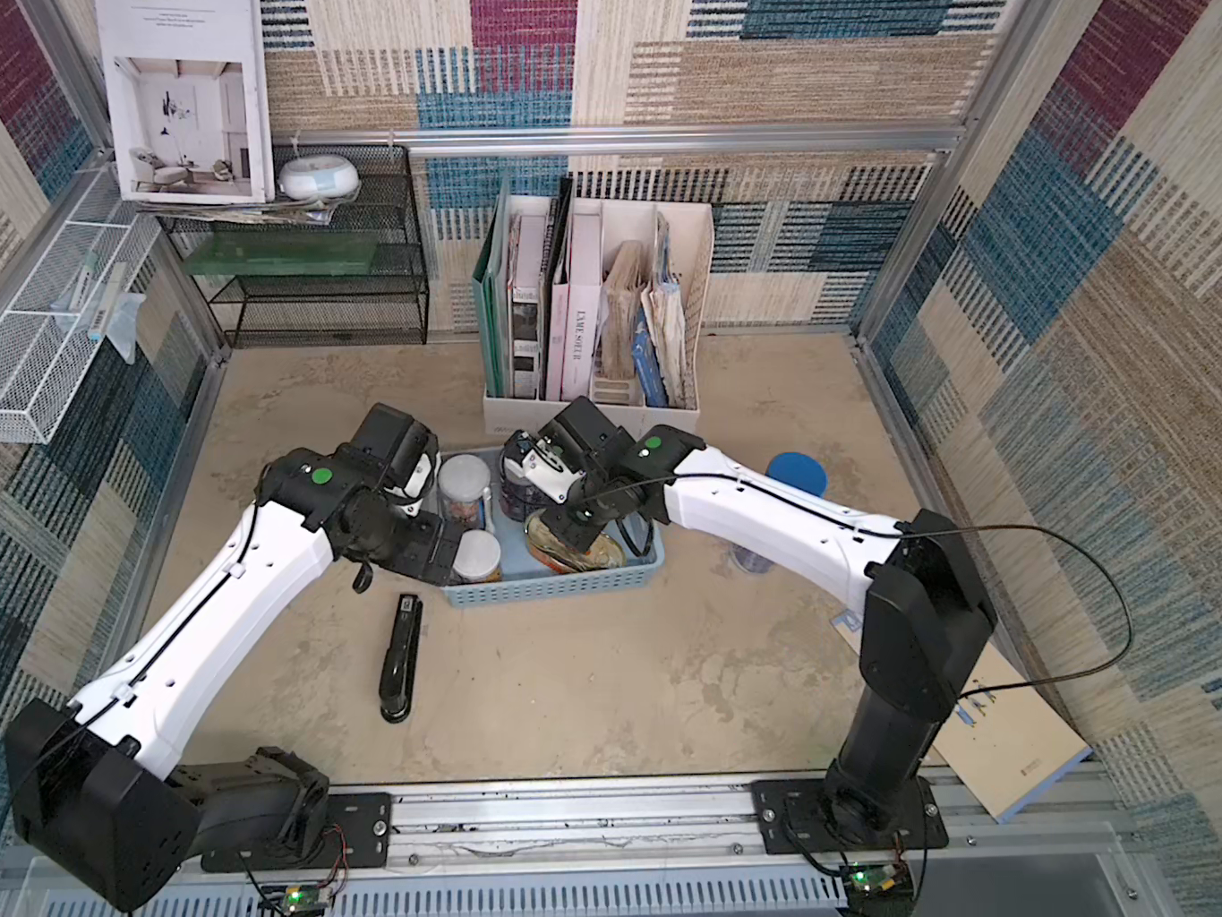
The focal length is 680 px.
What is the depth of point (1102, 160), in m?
0.759
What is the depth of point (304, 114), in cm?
94.2
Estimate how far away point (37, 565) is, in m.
0.804
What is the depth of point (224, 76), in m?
0.790
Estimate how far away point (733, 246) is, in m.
1.142
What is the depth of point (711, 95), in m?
0.931
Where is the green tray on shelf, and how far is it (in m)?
(311, 253), 1.041 m
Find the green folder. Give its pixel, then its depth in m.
(491, 278), 0.866 m
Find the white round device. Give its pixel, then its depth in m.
(312, 177), 0.871 m
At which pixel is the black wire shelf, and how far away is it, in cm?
(335, 253), 104.8 cm
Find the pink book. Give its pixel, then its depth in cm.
(574, 374), 105.4 cm
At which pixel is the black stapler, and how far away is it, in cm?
(398, 675), 81.9 cm
